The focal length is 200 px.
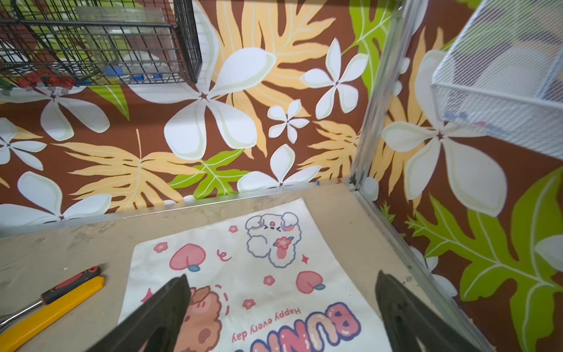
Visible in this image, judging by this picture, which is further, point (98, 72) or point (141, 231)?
point (141, 231)

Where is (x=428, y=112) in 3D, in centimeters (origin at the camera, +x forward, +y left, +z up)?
(35.9, -27.0, 10.7)

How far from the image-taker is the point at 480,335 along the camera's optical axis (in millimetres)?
316

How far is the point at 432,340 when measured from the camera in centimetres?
6.2

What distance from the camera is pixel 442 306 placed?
31.6 cm

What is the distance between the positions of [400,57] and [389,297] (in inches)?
17.97

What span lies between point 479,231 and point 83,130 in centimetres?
68.4

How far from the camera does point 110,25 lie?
0.540 ft

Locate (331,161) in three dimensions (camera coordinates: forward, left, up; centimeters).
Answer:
(54.0, -13.9, 3.6)

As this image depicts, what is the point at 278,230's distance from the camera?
0.408 metres

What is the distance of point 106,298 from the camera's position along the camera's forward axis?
30.4cm

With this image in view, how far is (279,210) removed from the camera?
0.448 metres

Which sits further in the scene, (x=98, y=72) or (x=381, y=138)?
(x=381, y=138)

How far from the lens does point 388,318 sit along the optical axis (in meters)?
0.086

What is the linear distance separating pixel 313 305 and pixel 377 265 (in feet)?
0.454

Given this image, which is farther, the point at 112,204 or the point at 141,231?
the point at 112,204

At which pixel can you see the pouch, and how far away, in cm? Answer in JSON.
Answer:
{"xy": [258, 267], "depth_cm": 34.6}

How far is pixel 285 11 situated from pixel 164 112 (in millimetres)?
273
